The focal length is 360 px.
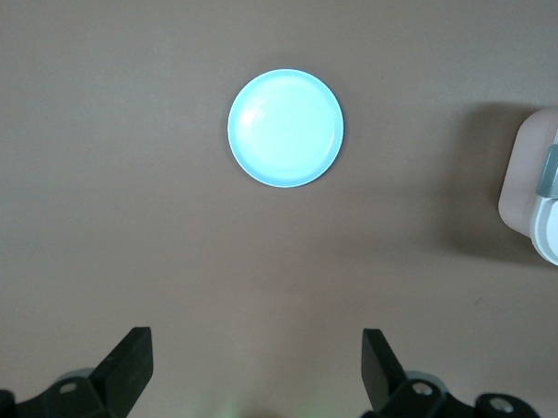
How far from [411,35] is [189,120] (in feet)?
1.234

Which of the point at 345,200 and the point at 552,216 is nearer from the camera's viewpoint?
the point at 552,216

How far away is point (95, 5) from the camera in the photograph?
0.568 metres

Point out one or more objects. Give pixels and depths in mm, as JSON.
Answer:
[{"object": "blue plate", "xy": [285, 127], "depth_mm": 581}]

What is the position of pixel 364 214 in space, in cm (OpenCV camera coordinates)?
(14.5, 0.9, 60.8)

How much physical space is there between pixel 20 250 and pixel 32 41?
0.365 meters

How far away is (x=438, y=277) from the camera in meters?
0.621

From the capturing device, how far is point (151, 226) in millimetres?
631

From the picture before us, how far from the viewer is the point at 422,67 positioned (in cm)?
56.0

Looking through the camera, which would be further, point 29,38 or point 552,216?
point 29,38

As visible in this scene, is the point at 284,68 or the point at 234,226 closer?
the point at 284,68

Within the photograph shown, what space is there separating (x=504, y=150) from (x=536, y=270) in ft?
0.717

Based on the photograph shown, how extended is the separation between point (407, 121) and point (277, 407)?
0.578 meters

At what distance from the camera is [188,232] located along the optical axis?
0.630 metres

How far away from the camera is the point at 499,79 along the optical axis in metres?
0.557

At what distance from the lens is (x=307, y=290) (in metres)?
0.638

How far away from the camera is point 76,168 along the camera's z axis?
61.8 centimetres

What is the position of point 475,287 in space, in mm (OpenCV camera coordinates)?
(346, 139, 621)
